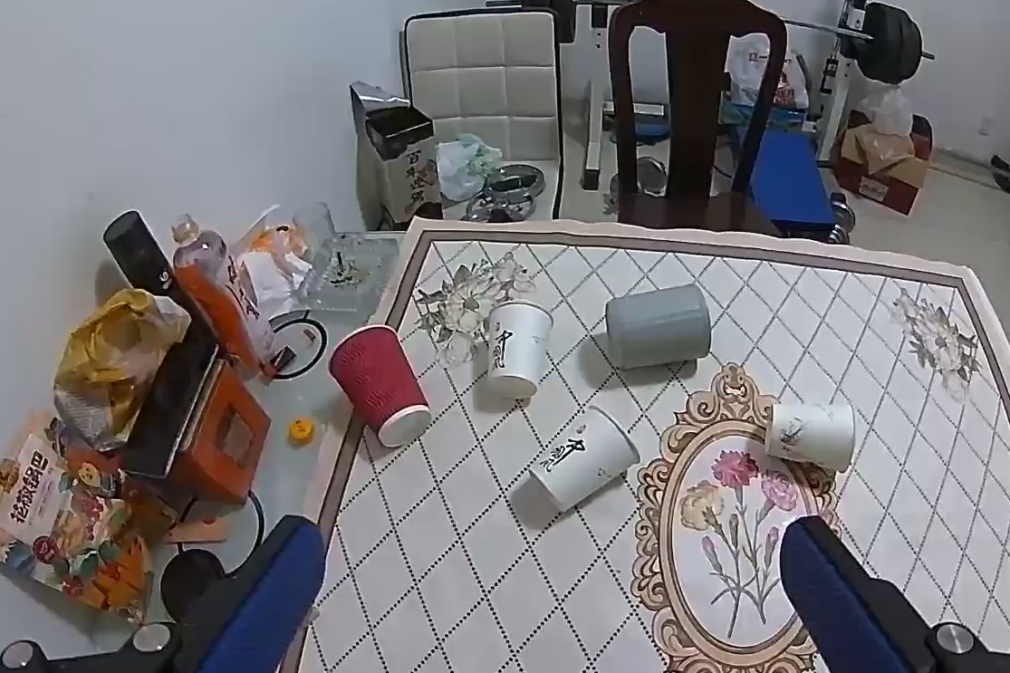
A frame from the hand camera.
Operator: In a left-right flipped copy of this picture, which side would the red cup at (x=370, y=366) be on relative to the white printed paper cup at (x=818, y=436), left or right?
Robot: right
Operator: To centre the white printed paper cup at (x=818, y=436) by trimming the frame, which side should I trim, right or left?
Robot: left
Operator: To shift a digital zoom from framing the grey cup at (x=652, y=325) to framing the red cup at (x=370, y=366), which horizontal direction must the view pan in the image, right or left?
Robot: left
